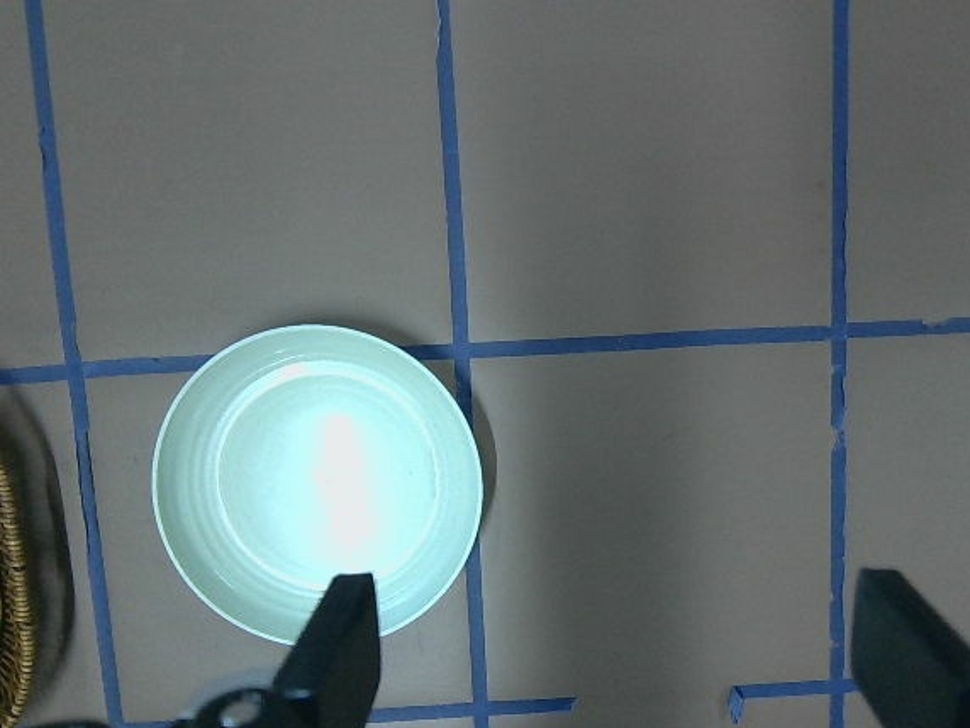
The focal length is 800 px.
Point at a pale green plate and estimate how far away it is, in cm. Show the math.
Position in the image: (317, 457)
Endpoints: (153, 496), (479, 467)
Apparent size = sqrt((479 - 153)^2 + (496 - 467)^2) = 327 px
Real size ≈ 19.4 cm
Depth = focal length * real size / apparent size = 800 * 19.4 / 327 = 47.5 cm
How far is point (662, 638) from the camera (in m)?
0.522
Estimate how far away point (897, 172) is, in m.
0.487
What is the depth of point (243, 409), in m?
0.483
